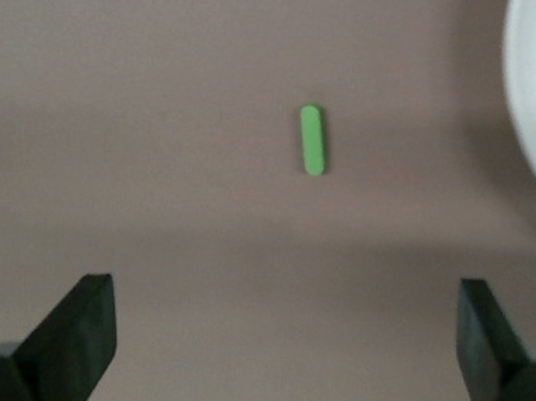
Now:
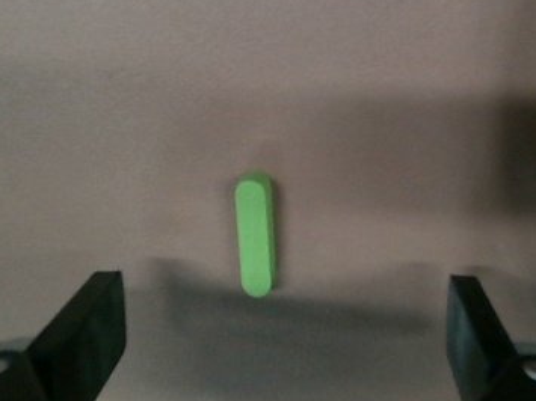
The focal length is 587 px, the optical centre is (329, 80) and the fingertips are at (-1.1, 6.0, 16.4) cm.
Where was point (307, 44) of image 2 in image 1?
[338, 26]
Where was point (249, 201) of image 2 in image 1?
[309, 117]
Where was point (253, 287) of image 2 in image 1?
[312, 171]
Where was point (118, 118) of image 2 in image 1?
[229, 73]
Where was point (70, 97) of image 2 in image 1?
[201, 61]
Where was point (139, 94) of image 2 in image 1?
[241, 58]
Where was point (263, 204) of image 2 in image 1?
[317, 118]
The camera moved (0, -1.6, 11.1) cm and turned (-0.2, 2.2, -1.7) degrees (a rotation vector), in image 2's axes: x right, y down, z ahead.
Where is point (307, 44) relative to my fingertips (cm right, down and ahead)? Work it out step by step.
Match in image 1: (338, 26)
Lens distortion: small
Corrected for the turn = (338, 26) rotated by (0.2, -2.2, 1.7) degrees = (317, 24)
Shift in y = 24 - 44 = -20 px
Pixels from centre = 24 - 80 = -56 px
Depth = (focal length * move down - pixels from centre * move ahead) / shift = (587 * (-1.6) - (-56) * 11.1) / (-20) = (-939.2 - (-621.6)) / (-20) = -317.6 / (-20) = 15.9 cm
Right of the camera = (x - centre x) * depth / focal length = (307 - 329) * 15.9 / 587 = -0.6 cm
Down from the camera = (y - centre y) * depth / focal length = (44 - 80) * 15.9 / 587 = -1.0 cm
Offset = (right, down, depth) - fingertips = (-0.6, -1.0, 15.9) - (-1.1, 6.0, 16.4) = (0.5, -7.0, -0.5) cm
Would the fingertips close on that exact spot? no
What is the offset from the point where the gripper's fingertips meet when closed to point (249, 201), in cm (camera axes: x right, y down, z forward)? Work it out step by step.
Match in image 1: (309, 117)
Lens distortion: small
Corrected for the turn = (309, 117) rotated by (0.2, -2.2, 1.7) degrees = (285, 114)
Shift in y = 114 - 201 = -87 px
Pixels from centre = 114 - 80 = 34 px
Depth = (focal length * move down - pixels from centre * move ahead) / shift = (587 * (-1.6) - 34 * 11.1) / (-87) = (-939.2 - 377.4) / (-87) = -1316.6 / (-87) = 15.1 cm
Right of the camera = (x - centre x) * depth / focal length = (249 - 329) * 15.1 / 587 = -2.1 cm
Down from the camera = (y - centre y) * depth / focal length = (201 - 80) * 15.1 / 587 = 3.1 cm
Offset = (right, down, depth) - fingertips = (-2.1, 3.1, 15.1) - (-1.1, 6.0, 16.4) = (-1.0, -2.9, -1.3) cm
Would the fingertips close on that exact spot? no
